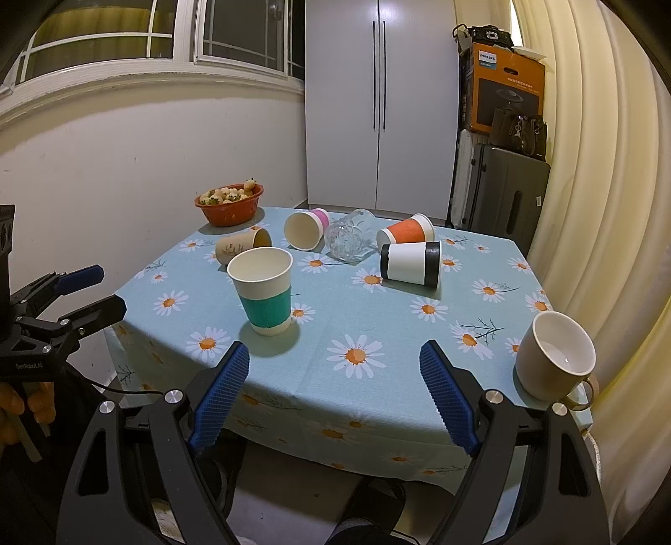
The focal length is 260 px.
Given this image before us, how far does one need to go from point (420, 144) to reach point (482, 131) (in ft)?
1.490

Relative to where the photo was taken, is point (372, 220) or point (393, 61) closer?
point (372, 220)

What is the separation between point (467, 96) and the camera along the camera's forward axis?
3.418ft

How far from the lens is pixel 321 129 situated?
1.528 m

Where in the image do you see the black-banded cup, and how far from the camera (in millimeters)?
[412,263], 361 millimeters

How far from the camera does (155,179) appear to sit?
0.653 m

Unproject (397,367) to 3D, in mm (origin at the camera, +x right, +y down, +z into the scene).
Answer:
(72, 99, 267)

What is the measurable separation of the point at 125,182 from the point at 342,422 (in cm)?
82.1

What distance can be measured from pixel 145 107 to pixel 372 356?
91.0 centimetres

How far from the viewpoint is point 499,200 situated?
0.988 m

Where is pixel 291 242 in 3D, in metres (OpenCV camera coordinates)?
(-0.079, -0.071, 0.494)

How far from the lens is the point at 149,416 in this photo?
5.8 cm

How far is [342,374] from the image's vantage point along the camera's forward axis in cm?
26.3

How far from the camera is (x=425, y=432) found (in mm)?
206

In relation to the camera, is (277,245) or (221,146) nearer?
(277,245)

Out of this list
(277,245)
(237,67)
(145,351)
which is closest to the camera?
(145,351)

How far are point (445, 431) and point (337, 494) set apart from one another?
427mm

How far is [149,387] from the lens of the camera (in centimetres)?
39.4
